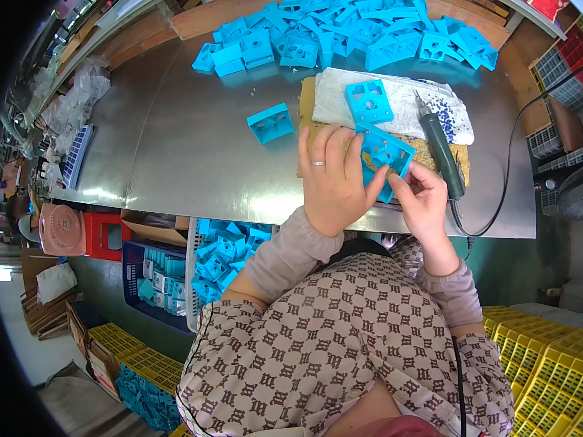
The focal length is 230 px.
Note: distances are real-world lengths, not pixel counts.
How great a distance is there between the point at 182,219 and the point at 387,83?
0.948m

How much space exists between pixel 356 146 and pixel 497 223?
1.392ft

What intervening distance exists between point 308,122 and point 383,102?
0.161m

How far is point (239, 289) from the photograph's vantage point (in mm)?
358

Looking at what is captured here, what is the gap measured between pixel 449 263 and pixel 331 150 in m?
0.231

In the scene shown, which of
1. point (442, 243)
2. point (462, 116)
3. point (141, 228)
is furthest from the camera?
point (141, 228)

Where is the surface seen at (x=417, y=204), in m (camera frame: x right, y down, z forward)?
(0.151, -0.017, 0.239)

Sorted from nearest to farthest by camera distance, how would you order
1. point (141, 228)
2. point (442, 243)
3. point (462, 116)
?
point (442, 243) < point (462, 116) < point (141, 228)

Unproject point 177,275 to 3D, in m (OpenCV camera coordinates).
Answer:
(-0.681, 0.333, 1.170)

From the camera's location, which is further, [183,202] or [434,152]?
[183,202]

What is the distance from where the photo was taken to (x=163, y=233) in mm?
1141

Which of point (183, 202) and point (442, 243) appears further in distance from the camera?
point (183, 202)

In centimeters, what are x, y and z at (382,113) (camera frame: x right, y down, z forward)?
(17.6, -21.1, 38.5)

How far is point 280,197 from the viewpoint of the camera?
0.467 m

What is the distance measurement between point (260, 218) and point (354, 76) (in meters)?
0.376

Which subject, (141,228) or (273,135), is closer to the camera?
(273,135)

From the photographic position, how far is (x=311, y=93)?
44.1 cm

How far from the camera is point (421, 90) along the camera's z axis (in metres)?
0.383

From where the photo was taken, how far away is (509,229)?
0.350 metres

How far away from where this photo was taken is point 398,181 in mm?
245

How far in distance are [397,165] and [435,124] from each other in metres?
0.213

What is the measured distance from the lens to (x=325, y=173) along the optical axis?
24.9cm

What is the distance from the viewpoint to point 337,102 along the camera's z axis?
42.0 centimetres
